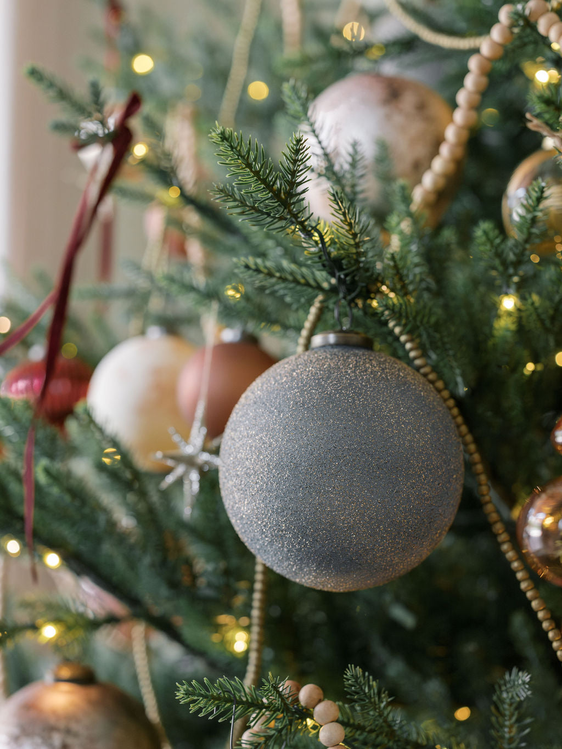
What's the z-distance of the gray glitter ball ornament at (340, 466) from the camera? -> 32.1 cm
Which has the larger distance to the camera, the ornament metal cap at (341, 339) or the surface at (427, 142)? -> the surface at (427, 142)
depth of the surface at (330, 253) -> 35.2 cm
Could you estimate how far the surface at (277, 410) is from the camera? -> 32.9 cm
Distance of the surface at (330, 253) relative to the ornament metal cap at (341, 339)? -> 3.0 cm
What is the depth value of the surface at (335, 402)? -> 32.5 cm
